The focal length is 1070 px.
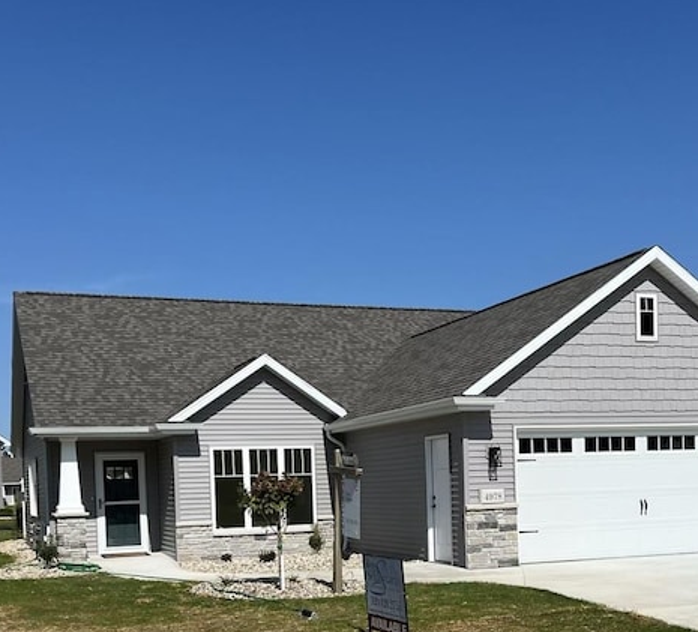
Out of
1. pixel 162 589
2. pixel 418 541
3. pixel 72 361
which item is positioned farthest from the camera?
pixel 72 361

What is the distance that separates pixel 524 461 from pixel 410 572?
113 inches

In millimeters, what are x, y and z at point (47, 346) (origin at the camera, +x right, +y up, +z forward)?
(-7210, -719, 25743)

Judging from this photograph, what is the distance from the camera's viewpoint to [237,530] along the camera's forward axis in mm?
22434

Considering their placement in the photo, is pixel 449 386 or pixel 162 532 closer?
pixel 449 386

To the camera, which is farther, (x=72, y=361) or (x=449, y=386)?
(x=72, y=361)

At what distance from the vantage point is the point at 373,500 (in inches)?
902

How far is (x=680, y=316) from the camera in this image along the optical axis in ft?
66.9

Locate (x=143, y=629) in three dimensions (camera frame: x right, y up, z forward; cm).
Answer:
(-250, -381, 1308)

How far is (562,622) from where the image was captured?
12.6 metres

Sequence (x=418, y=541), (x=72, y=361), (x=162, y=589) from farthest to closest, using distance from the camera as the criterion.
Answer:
(x=72, y=361)
(x=418, y=541)
(x=162, y=589)

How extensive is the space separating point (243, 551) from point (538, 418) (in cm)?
714

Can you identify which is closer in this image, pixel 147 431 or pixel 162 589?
pixel 162 589

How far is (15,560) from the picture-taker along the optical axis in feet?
78.2

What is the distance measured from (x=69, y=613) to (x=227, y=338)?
13453 mm

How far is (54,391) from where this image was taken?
77.9ft

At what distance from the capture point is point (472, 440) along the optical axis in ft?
60.9

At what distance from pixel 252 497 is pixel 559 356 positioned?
20.7 ft

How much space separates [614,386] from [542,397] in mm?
1547

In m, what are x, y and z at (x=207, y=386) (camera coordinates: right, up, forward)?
(-3.22, -1.61, 24.48)

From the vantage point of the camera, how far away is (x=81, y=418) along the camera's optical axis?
22883mm

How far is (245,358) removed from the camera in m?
26.7

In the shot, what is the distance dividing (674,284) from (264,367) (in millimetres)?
8732
